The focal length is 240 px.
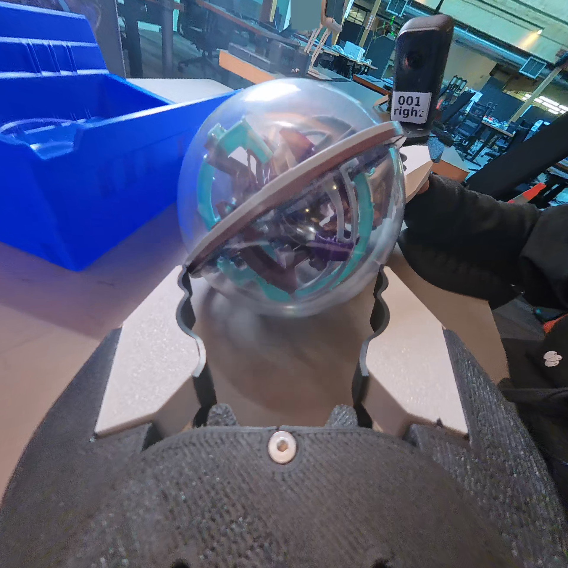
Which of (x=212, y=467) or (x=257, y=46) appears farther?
(x=257, y=46)

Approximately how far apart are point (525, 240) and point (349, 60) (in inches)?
229.89

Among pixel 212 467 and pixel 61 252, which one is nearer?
pixel 212 467

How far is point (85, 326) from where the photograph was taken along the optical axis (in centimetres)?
16.2

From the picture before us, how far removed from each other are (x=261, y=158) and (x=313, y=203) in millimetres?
34

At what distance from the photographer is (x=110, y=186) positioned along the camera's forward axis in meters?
0.171

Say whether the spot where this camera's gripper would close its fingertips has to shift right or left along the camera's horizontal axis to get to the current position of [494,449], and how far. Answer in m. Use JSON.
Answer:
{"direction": "right", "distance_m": 0.047}

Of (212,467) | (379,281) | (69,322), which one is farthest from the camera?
(69,322)

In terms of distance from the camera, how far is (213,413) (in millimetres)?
59

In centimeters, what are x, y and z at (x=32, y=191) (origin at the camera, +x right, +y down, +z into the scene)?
(-13.7, -5.0, 12.9)

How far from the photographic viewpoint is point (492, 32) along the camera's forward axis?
459.9 centimetres

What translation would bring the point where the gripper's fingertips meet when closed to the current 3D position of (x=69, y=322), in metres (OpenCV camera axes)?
(-0.145, 0.040, 0.008)

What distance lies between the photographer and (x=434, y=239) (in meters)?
0.351

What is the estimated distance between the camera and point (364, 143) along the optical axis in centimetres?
9.3

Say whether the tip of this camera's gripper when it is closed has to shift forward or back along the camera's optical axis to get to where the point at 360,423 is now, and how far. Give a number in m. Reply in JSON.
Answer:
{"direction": "forward", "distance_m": 0.020}

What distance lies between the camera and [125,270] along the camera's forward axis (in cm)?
19.9

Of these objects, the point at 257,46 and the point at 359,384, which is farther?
the point at 257,46

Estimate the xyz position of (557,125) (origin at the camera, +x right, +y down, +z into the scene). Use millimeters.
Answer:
(1066, -619, 929)

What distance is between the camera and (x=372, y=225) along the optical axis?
0.116 meters

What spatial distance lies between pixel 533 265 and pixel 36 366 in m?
0.517

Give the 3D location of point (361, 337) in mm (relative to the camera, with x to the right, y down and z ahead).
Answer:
(75, 51, 230)

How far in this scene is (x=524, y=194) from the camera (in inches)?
69.05

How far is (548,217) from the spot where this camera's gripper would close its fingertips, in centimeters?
39.0

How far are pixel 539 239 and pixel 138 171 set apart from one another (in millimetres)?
469

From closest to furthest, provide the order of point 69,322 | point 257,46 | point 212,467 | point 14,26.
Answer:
point 212,467, point 69,322, point 14,26, point 257,46

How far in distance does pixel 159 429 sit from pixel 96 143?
0.550 ft

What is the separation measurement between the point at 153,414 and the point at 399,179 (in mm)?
141
